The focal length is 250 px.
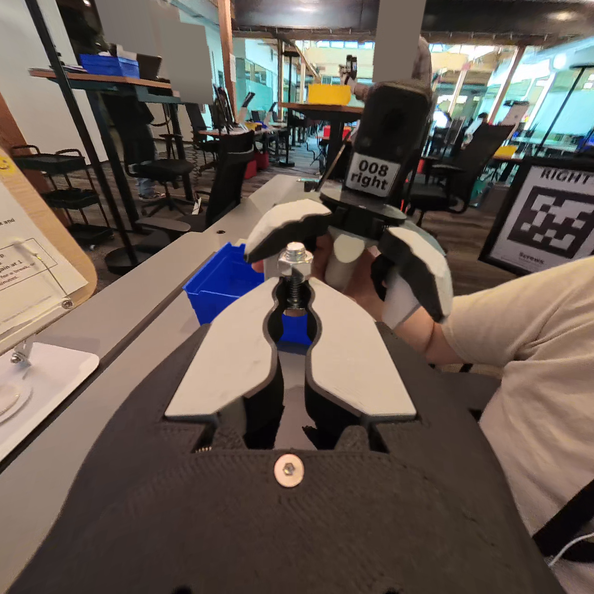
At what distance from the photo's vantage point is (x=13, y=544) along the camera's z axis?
25.1 cm

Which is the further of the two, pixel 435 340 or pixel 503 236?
pixel 503 236

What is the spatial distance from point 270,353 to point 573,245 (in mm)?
905

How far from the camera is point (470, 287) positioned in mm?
2032

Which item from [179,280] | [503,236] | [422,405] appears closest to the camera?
[422,405]

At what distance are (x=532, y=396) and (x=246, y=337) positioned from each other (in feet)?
1.140

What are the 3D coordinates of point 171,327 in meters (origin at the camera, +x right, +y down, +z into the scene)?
(-0.255, 0.062, 0.507)

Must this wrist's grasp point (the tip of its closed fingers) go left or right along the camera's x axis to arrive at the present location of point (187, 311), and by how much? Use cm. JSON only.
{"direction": "left", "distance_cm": 24.1}

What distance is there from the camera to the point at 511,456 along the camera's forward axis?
11.04 inches

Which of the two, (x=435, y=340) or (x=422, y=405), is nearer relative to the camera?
(x=422, y=405)

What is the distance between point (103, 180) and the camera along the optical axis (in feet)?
5.491

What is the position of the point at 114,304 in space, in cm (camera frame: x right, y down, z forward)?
(-40.6, 1.6, 55.5)

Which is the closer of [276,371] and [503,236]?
[276,371]

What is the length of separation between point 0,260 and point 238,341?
15.50 inches

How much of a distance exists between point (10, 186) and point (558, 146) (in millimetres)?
7131

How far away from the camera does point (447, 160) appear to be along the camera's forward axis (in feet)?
11.663

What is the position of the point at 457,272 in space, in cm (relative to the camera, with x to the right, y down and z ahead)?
(143.0, -22.2, 221.8)

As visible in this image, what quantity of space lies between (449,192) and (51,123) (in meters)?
5.628

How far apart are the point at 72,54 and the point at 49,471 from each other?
6.469 meters

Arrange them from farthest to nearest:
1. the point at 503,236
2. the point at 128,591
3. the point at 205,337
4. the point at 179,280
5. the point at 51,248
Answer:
the point at 503,236, the point at 179,280, the point at 51,248, the point at 205,337, the point at 128,591

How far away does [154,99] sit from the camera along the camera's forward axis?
6.645 feet

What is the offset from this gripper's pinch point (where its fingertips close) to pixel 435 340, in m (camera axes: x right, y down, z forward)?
(0.222, 0.079, 0.254)

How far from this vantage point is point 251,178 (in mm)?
4548

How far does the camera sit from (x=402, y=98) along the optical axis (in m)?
0.169

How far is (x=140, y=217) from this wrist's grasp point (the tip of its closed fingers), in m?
3.303

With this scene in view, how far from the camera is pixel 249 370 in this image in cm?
7.6

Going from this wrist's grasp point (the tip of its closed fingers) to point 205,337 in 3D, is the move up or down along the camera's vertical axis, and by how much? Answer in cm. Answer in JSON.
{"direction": "down", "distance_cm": 2.3}
